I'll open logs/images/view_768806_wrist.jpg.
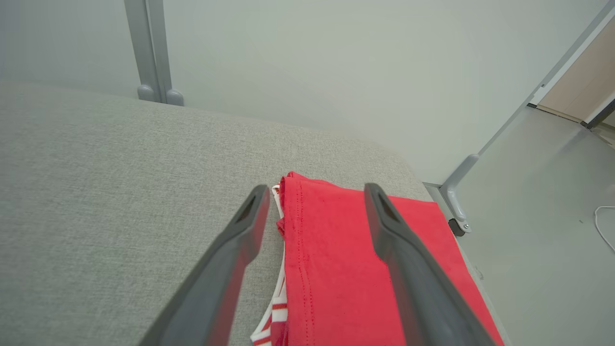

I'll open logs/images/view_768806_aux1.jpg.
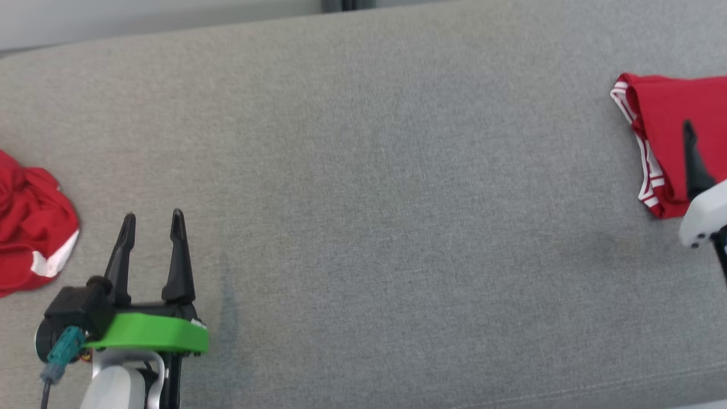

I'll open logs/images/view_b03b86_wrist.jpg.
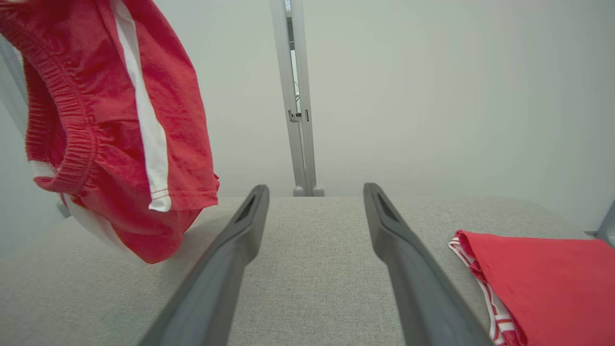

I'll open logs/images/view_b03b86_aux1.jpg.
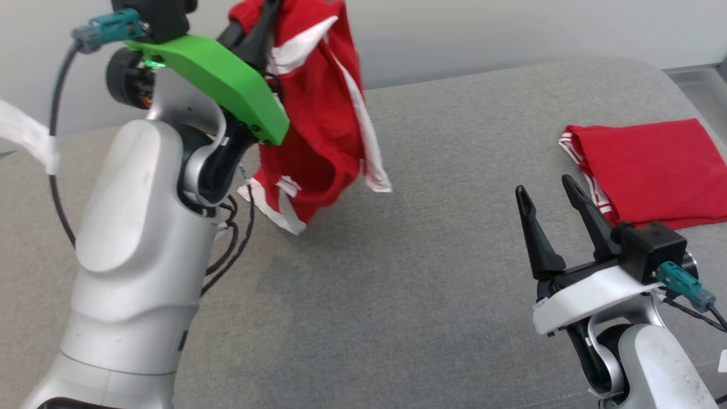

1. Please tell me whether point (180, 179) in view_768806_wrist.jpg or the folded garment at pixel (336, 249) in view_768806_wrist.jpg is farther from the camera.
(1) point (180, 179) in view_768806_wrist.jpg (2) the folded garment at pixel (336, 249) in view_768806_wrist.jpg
(1)
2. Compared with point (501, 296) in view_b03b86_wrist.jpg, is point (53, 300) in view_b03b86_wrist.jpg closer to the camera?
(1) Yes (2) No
(2)
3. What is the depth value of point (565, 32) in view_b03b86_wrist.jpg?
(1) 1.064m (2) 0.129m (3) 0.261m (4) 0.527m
(4)
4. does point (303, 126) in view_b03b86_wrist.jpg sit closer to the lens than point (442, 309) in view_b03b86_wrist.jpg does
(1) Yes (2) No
(2)
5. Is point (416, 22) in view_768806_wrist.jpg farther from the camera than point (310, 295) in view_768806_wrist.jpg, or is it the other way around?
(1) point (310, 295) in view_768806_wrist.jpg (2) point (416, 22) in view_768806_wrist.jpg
(2)
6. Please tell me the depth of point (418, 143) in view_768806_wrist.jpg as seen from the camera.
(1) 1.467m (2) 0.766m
(2)
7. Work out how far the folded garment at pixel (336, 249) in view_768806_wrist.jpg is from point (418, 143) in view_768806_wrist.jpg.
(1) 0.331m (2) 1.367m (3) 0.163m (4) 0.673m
(4)
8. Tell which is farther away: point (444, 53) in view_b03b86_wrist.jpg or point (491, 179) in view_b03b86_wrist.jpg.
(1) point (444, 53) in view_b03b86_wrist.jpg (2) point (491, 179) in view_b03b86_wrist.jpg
(2)
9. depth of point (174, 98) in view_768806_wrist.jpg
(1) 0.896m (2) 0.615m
(2)
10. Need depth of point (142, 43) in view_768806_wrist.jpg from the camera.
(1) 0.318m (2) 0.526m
(2)
